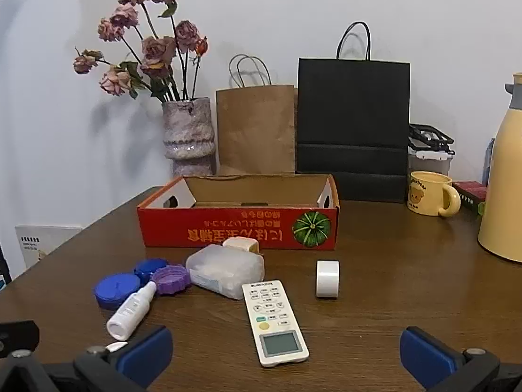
### is the translucent plastic container at (x=217, y=268) left or right of the smooth white tape roll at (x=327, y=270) in this picture?
Left.

### What vertical direction in the picture is the smooth white tape roll from the white remote control, up or down?
Up.

### Which way in the image, up or down, should the robot move the red cardboard box at (x=285, y=211) to put it at the white remote control?
Down.

### The red cardboard box at (x=285, y=211) is fixed. To meet it, should the white remote control go farther from the camera or closer to the camera? Reply with one of those two words.
Farther.

